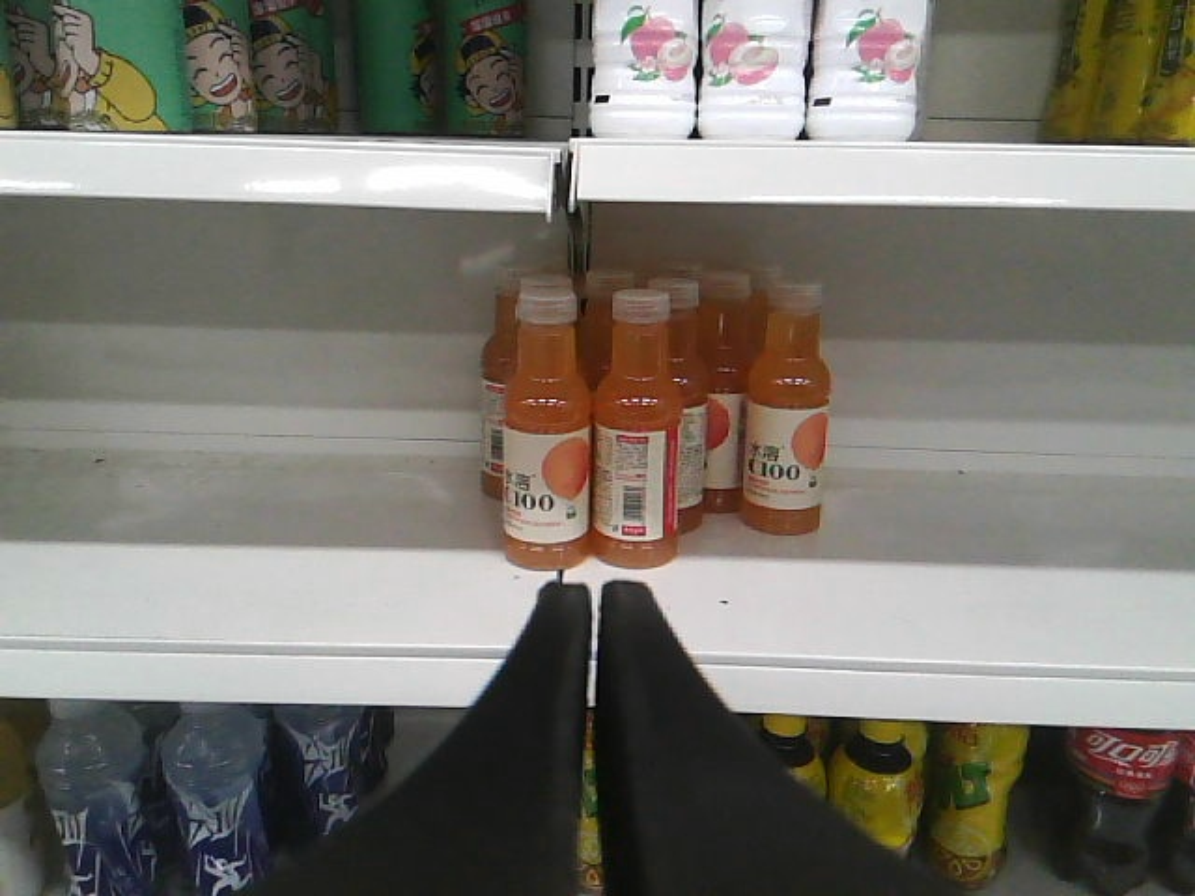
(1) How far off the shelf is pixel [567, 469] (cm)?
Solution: 7.7 cm
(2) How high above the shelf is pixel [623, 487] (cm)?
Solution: 6.3 cm
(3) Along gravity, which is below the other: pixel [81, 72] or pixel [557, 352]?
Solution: Pixel [557, 352]
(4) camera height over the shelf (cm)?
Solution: 31.4 cm
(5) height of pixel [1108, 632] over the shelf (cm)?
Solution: 0.0 cm
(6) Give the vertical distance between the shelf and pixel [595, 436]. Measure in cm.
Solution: 9.4 cm
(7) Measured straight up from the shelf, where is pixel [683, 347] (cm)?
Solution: 14.5 cm
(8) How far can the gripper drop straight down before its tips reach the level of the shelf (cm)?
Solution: 24.7 cm
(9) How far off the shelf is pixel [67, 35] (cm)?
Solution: 34.3 cm
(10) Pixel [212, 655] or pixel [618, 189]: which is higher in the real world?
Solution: Pixel [618, 189]
